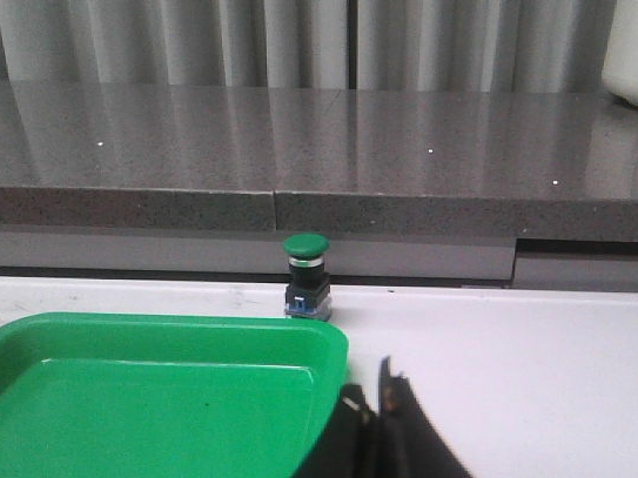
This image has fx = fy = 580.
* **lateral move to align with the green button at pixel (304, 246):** Left: 5.4 centimetres
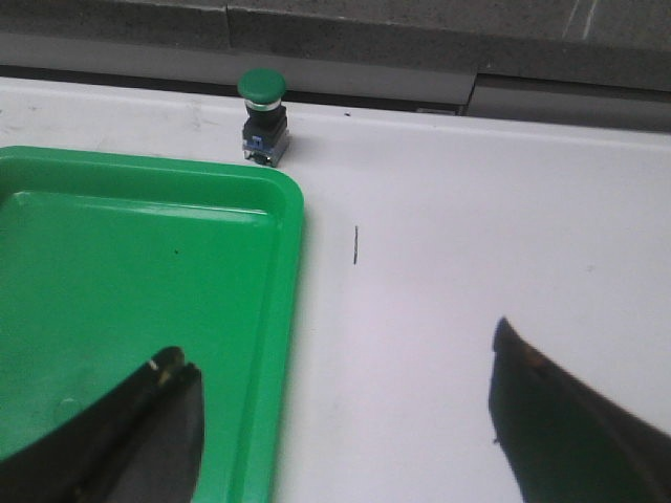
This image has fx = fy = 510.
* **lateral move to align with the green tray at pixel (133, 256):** Left: 15.3 centimetres
